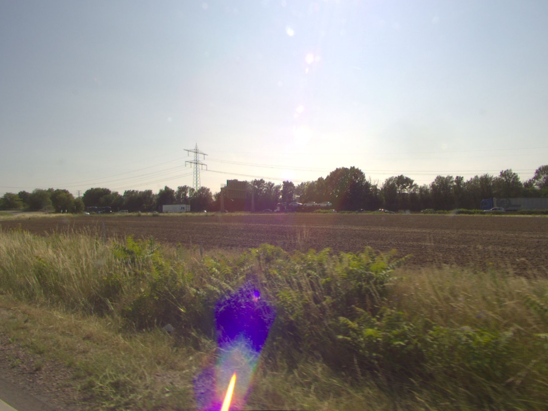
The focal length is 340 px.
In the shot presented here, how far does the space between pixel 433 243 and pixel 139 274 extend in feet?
39.1

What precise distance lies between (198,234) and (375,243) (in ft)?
29.7

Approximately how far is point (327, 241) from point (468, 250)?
5231 millimetres

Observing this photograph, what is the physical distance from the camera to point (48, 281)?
6.68m

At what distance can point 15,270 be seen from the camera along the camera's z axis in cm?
762

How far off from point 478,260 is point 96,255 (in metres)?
10.4

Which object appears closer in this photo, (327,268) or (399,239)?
(327,268)

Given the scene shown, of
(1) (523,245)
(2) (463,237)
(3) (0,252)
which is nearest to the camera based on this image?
(3) (0,252)

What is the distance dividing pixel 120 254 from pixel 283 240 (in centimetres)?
857

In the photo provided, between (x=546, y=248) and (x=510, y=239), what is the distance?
3.76 metres

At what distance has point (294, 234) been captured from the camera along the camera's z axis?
722 inches

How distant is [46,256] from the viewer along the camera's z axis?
777 cm

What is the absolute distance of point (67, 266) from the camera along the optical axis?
22.4ft

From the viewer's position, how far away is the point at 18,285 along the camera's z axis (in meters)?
7.10

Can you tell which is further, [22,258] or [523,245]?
[523,245]

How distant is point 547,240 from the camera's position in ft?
53.3

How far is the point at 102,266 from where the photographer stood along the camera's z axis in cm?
697

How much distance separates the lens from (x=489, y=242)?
581 inches

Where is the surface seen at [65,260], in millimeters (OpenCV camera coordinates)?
(-4628, 1179, 7387)

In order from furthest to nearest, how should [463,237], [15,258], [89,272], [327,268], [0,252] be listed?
1. [463,237]
2. [0,252]
3. [15,258]
4. [89,272]
5. [327,268]

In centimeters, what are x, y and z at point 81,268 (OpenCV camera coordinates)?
(-394, 124, 679)

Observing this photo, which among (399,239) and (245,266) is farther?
(399,239)

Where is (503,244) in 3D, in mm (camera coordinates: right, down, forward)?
(9604, 1551, 14167)
